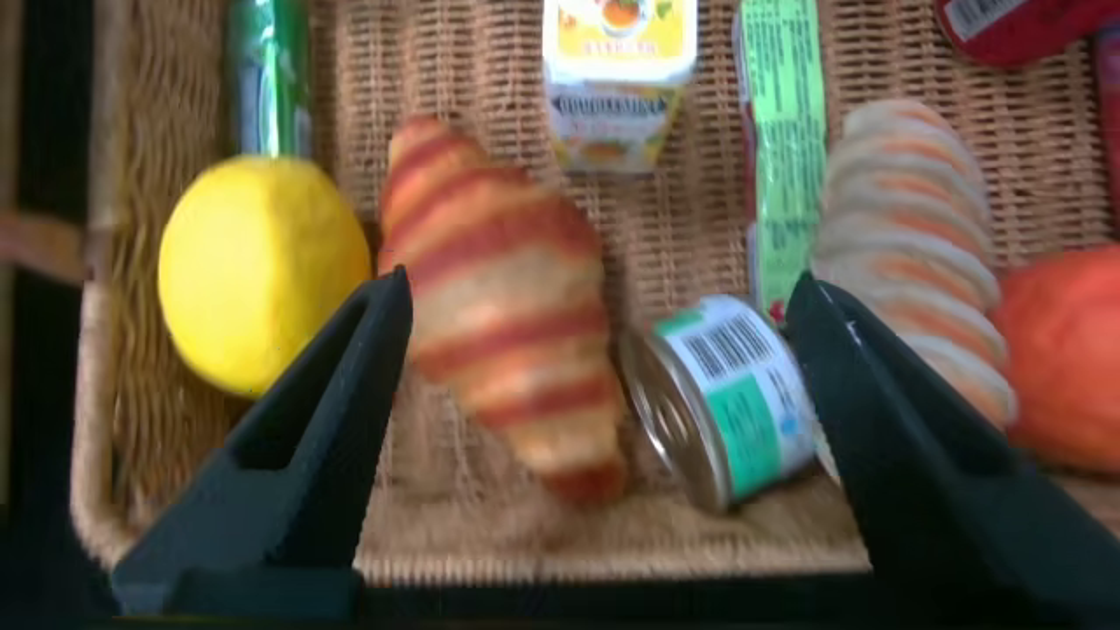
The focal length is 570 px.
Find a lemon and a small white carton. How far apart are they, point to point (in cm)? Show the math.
Lemon: at (259, 265), depth ≈ 17.0 cm
Small white carton: at (623, 70), depth ≈ 14.9 cm
Gap in the image plane ≈ 11.7 cm
Depth gap = 17.0 − 14.9 = 2.1 cm
Straight-line distance = √(gap in the image plane² + depth gap²) = √(11.7² + 2.1²) = 11.9 cm
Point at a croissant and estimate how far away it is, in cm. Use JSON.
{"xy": [508, 300], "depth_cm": 18.3}
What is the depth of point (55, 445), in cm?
23.4
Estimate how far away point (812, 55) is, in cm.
22.0
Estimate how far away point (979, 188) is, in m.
0.19
